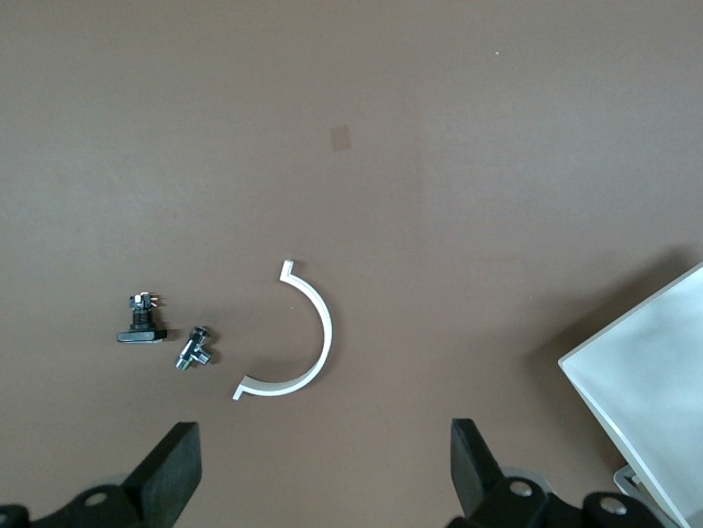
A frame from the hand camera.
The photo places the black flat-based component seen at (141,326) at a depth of 546mm.
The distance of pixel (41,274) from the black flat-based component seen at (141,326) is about 157mm.
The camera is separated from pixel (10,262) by 561mm.
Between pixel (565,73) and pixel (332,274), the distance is 376mm.
